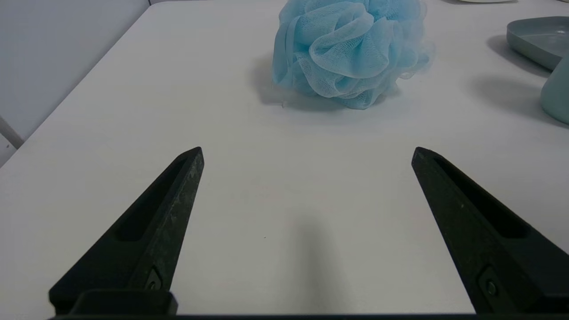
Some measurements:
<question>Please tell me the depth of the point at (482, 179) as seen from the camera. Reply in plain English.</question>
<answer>The point at (482, 179) sits about 225 millimeters away.</answer>
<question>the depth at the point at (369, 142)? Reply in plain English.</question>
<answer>It's roughly 258 millimeters from the lens.</answer>
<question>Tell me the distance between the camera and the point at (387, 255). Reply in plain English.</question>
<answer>183 millimeters or so.</answer>
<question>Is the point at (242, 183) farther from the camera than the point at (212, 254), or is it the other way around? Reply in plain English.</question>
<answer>I think the point at (242, 183).</answer>
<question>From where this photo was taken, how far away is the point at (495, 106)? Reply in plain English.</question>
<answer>It's roughly 294 millimeters from the lens.</answer>
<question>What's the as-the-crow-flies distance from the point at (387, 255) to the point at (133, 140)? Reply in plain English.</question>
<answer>Close to 237 millimeters.</answer>
